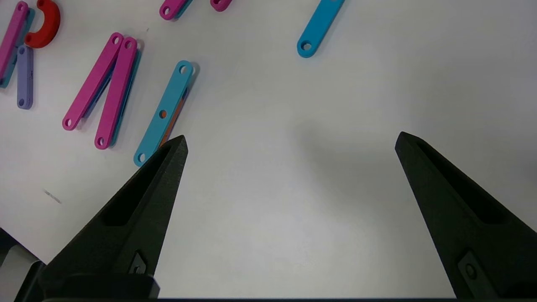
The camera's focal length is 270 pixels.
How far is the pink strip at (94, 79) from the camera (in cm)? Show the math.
Physical size ≈ 12.9 cm
Edges: (66, 129), (120, 34)
Size in the image = √((120 − 66)² + (129 − 34)²) = 109 px
Distance from the camera = focal length × physical size / size in the image = 270 × 12.9 / 109 = 32.0 cm
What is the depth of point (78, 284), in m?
0.062
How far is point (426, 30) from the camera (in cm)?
22.6
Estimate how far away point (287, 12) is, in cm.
26.4
